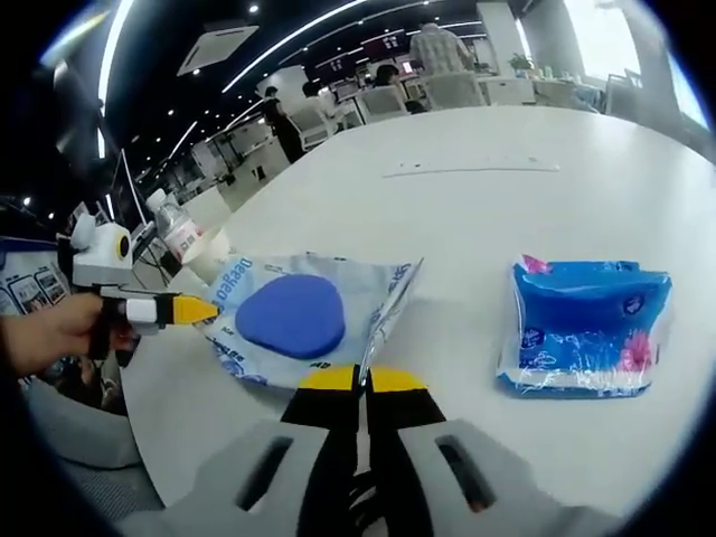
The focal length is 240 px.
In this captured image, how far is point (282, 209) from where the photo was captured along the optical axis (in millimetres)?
444

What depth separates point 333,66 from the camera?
249.5cm

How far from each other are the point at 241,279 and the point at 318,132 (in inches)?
109.31

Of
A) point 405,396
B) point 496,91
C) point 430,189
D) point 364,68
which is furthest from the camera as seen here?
point 364,68

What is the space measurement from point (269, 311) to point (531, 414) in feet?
0.685

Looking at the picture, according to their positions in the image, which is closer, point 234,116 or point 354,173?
point 354,173

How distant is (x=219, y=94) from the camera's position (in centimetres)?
351.8

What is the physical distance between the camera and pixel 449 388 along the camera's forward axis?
0.123 meters

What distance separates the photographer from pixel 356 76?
2.531m

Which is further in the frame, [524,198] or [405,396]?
[524,198]

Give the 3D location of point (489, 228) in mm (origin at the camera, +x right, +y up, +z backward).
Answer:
(126, 35, -208)

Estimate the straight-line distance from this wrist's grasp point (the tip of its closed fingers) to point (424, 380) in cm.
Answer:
3.4

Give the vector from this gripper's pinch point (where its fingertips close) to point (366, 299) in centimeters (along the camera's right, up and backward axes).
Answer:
(-0.8, 3.0, -4.2)

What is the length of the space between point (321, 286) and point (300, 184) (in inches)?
16.21

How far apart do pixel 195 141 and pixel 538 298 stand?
19.750ft

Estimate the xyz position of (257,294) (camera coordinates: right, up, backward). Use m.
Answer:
(-0.098, -0.029, -0.208)

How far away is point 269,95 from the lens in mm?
2601

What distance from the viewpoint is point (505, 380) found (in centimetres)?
10.5

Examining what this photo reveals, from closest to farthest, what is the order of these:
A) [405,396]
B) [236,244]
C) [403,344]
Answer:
[405,396]
[403,344]
[236,244]

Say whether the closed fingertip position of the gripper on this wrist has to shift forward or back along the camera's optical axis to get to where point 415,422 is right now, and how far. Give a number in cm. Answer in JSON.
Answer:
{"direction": "back", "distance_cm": 6.2}

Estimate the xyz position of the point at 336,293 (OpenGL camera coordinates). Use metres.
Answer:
(-0.020, -0.023, -0.182)

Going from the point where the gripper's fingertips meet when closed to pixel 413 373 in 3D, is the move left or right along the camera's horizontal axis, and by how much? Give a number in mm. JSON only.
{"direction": "right", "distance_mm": 22}

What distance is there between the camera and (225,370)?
192 mm

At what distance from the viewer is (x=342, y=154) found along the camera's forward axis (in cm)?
59.4

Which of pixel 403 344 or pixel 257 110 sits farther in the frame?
pixel 257 110

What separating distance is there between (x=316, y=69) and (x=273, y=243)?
3727mm

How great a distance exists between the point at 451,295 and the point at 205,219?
2057 mm
